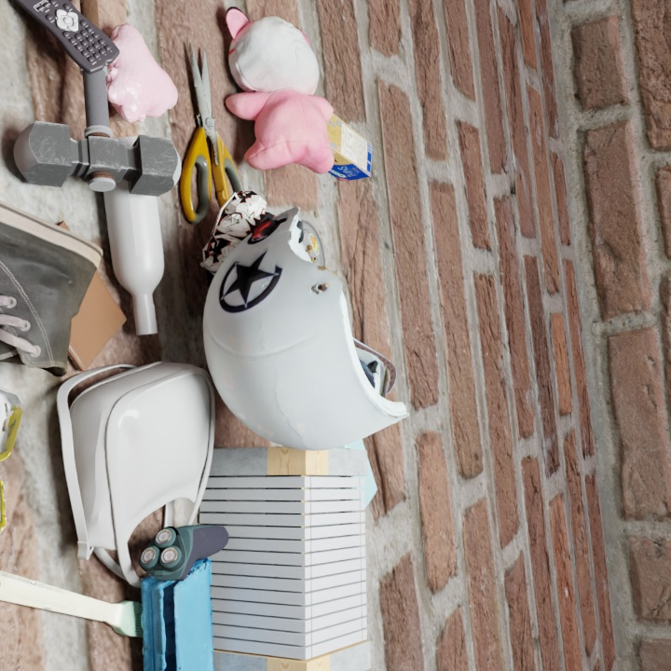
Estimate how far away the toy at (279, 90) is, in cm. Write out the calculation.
Edge pixels: (277, 16), (277, 168)
Real span across the line of sight ≈ 19.3 cm
Apparent span = 168 − 16 = 152 px
Focal length ≈ 860 px
Distance from the camera = focal length × real span ÷ apparent span = 860 × 19.3 ÷ 152 = 109.2 cm
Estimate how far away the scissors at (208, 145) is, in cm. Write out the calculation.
Edge pixels: (199, 49), (199, 222)
Real span across the line of sight ≈ 20.9 cm
Apparent span = 222 − 49 = 173 px
Distance from the camera = focal length × real span ÷ apparent span = 860 × 20.9 ÷ 173 = 103.9 cm
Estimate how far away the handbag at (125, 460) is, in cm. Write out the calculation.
Edge pixels: (135, 367), (135, 586)
Real span across the line of sight ≈ 21.5 cm
Apparent span = 586 − 367 = 219 px
Distance from the camera = focal length × real span ÷ apparent span = 860 × 21.5 ÷ 219 = 84.4 cm
